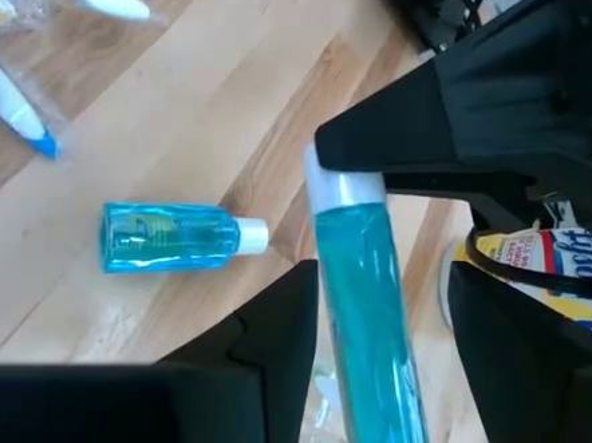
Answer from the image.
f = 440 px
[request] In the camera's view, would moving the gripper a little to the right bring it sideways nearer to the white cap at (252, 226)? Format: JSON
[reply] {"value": "no"}
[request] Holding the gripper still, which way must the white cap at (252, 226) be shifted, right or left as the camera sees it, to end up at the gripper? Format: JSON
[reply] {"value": "right"}
